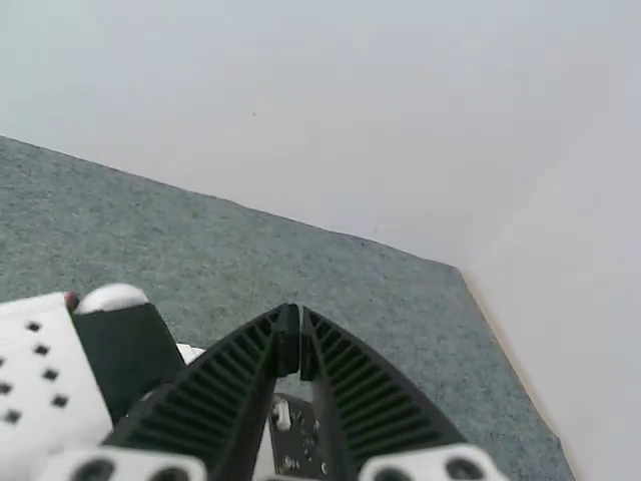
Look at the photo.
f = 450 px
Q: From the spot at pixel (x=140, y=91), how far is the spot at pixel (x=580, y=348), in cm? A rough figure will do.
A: Roughly 59cm in a straight line.
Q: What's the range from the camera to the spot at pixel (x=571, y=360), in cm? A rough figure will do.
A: It's roughly 55cm from the lens.
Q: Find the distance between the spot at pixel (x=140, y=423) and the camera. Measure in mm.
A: It's 83mm away.
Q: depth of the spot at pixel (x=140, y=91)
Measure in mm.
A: Depth: 518mm.
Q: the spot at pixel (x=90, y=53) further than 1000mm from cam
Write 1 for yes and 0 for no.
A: 0
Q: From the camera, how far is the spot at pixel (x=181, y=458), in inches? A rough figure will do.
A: Somewhere near 3in.
